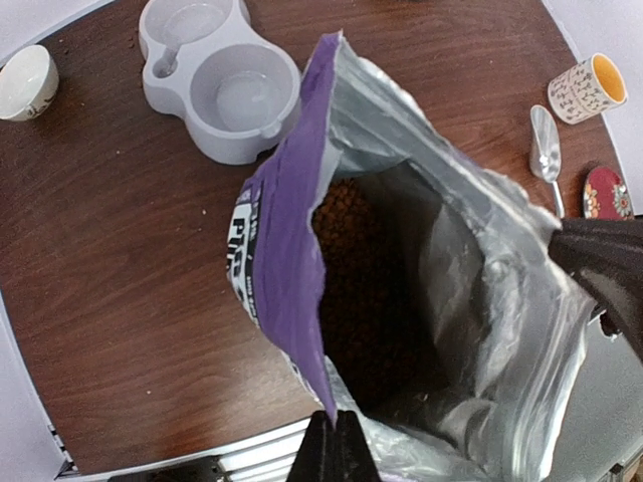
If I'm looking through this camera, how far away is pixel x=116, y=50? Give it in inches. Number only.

14.7

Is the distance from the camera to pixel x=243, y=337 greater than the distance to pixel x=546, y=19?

No.

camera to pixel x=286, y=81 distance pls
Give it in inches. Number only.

14.5

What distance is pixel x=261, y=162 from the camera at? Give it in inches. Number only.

15.6

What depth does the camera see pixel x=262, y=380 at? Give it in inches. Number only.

15.5

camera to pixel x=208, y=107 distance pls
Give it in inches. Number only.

14.6

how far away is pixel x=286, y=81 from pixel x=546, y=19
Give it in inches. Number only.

22.3

